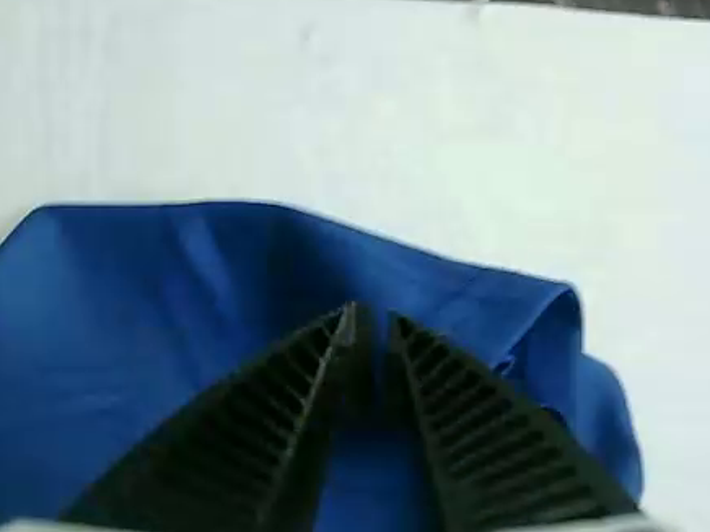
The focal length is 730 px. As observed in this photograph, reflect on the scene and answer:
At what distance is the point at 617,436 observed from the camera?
0.762 feet

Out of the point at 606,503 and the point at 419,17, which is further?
the point at 419,17

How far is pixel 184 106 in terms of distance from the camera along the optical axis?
264 mm

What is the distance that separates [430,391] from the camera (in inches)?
4.33

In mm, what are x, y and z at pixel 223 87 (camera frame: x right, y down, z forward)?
(-48, -66, 270)

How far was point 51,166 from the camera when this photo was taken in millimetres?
246

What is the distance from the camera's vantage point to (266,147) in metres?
0.263

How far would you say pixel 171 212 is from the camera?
0.220m

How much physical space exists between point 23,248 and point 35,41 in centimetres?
9.1

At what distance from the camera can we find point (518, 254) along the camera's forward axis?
10.43 inches

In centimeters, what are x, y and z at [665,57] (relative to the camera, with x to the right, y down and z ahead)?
(14.1, -9.5, 32.1)

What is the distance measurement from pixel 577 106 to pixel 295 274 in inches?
6.14

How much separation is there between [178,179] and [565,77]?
166mm

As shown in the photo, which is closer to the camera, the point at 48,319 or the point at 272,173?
the point at 48,319

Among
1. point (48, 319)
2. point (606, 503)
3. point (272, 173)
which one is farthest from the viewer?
point (272, 173)

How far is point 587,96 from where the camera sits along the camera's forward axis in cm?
30.3

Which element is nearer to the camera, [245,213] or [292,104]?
[245,213]

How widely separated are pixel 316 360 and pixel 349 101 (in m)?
0.180

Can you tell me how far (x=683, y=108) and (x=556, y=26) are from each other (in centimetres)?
6.6

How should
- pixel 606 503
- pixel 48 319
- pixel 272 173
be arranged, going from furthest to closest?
1. pixel 272 173
2. pixel 48 319
3. pixel 606 503

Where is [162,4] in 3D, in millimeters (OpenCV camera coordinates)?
(-72, -99, 278)

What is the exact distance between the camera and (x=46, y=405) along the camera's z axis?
0.656 ft

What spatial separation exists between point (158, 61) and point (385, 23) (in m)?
0.091
